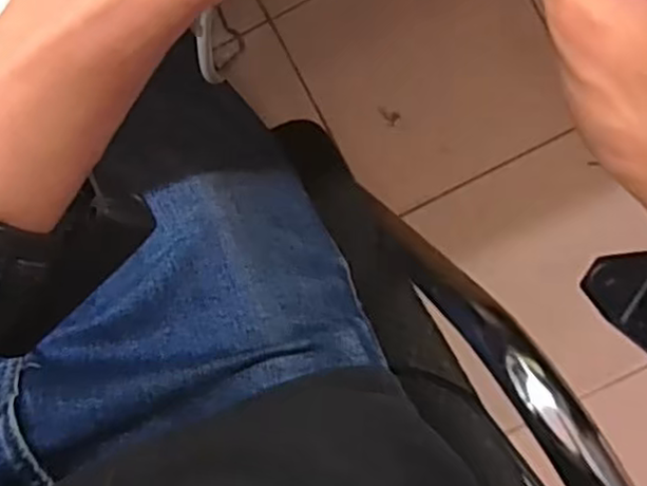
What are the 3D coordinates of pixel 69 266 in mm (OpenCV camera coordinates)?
(-86, 9, 231)

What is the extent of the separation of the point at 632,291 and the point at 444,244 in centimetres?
65.1

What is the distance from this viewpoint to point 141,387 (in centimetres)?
35.5

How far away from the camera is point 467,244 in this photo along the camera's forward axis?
3.145ft

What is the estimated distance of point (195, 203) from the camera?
38.2cm

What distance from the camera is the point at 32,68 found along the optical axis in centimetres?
16.0

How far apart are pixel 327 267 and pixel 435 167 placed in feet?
1.837

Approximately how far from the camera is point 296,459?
15.08 inches

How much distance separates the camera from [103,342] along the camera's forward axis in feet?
1.261

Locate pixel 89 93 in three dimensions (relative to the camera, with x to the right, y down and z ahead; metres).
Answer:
(-0.060, -0.038, 0.171)

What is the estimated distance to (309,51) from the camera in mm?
916

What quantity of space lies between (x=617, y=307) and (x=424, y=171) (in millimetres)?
658

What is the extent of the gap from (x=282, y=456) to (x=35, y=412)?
12.6 cm

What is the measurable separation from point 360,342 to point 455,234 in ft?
1.841

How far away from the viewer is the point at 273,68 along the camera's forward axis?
0.922 metres

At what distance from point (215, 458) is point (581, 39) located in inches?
9.60

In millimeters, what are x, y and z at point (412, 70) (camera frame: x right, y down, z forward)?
(109, -224, 925)

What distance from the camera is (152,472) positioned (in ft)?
1.111
